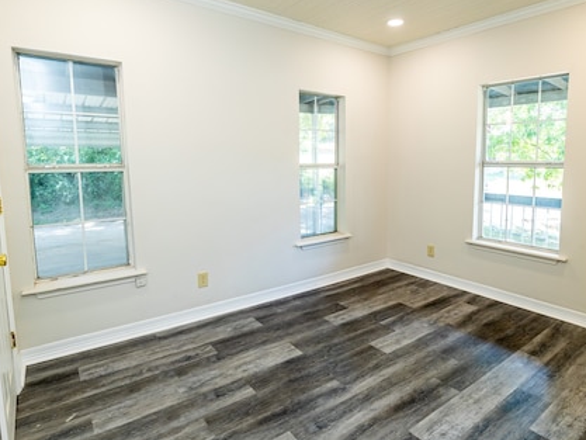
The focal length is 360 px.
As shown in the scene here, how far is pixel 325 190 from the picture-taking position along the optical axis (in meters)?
4.06

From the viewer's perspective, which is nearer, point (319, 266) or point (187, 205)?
point (187, 205)

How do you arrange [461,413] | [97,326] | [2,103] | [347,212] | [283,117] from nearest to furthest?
[461,413] < [2,103] < [97,326] < [283,117] < [347,212]

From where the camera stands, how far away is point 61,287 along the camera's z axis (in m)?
2.66

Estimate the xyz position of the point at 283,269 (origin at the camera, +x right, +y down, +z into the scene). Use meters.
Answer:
(-0.07, 0.48, 3.69)

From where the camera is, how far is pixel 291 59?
11.3 ft

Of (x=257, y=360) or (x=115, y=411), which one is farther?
(x=257, y=360)

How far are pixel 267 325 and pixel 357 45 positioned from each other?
10.0ft

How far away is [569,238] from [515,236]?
1.61 ft

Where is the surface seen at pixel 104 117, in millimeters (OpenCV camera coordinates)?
(-1365, -768, 2753)

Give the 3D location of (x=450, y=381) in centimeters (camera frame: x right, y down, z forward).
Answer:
(101, 102, 228)

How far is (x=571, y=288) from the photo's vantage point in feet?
9.60

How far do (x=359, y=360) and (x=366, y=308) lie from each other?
0.87m

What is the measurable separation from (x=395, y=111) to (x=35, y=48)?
3382 mm

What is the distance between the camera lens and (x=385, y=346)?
2723 mm

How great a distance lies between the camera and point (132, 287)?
2.94m

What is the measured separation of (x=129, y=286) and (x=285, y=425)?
162 centimetres

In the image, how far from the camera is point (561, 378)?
2.24 m

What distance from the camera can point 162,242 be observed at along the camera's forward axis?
2996 millimetres

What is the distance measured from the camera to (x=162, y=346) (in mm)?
2848

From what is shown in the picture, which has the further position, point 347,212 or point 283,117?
point 347,212

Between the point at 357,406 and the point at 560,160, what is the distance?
2610mm

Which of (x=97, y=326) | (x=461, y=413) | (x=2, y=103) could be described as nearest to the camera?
(x=461, y=413)
